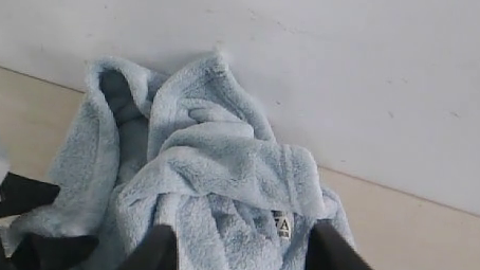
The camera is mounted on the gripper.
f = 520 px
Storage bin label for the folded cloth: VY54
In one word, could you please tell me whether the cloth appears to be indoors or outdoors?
Indoors
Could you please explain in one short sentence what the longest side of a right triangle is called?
The longest side of a right triangle is called the hypotenuse.
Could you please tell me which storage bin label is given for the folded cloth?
Bin label VY54
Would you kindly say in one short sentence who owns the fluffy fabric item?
I can't tell from the photo who owns it.
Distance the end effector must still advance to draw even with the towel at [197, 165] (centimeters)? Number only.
23.2
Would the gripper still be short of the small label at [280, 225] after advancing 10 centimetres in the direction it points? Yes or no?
yes
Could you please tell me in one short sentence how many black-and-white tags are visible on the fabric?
There is one black-and-white tag visible.
